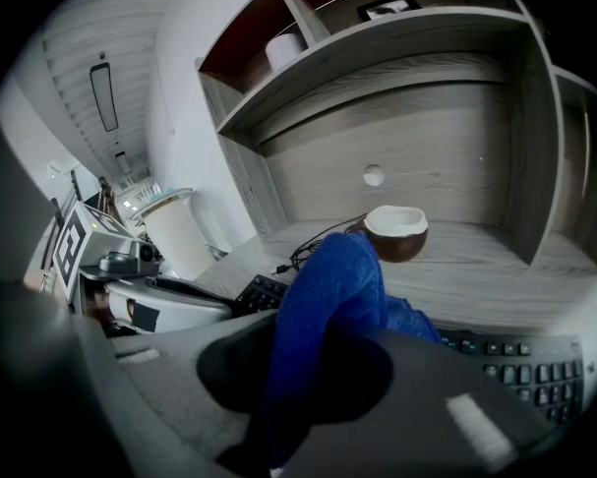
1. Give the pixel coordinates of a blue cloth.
(328, 292)
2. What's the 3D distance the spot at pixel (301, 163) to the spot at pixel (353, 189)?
It's about 6.3 inches.
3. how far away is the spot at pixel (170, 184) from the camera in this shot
Looks like 64.2 inches.
